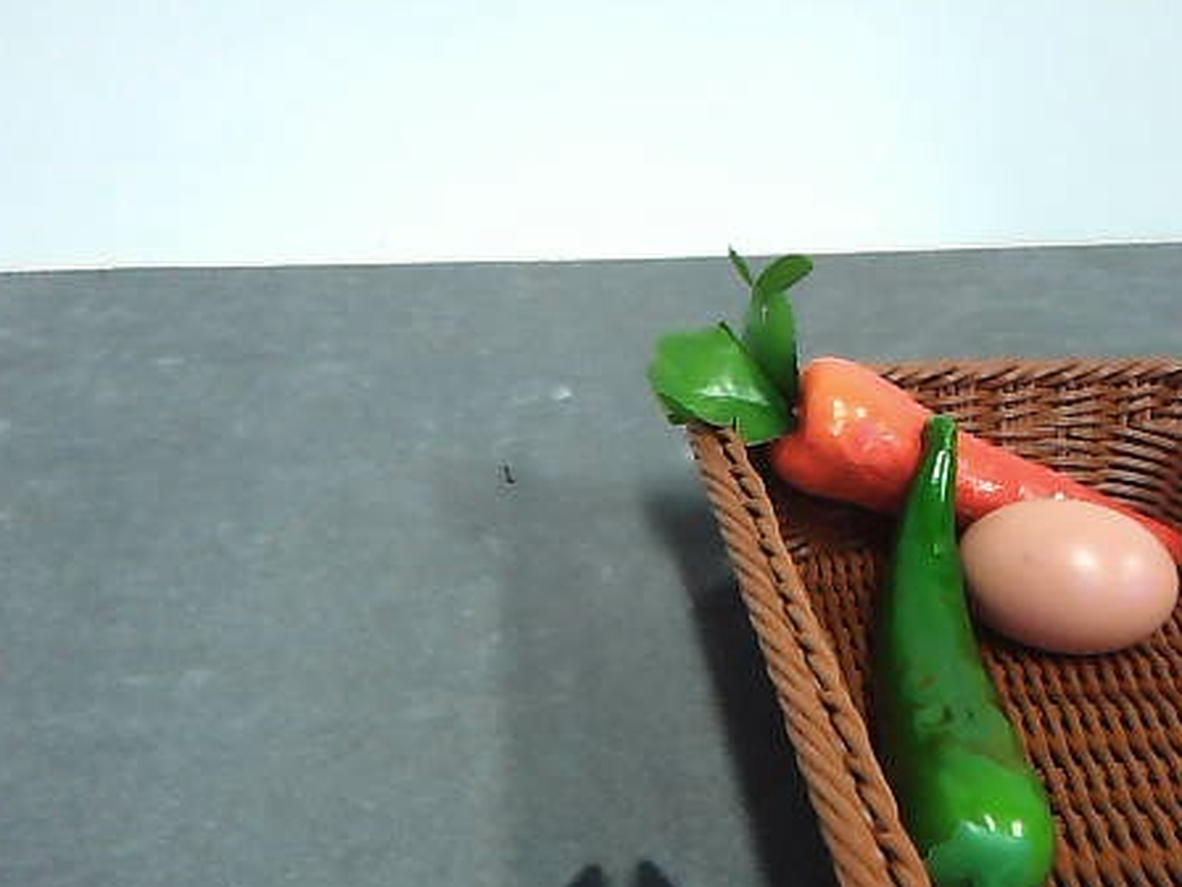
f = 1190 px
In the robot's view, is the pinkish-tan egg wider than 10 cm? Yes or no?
no
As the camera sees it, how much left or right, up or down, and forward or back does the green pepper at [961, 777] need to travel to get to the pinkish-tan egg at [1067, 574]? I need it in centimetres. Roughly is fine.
right 5 cm, up 5 cm, forward 7 cm
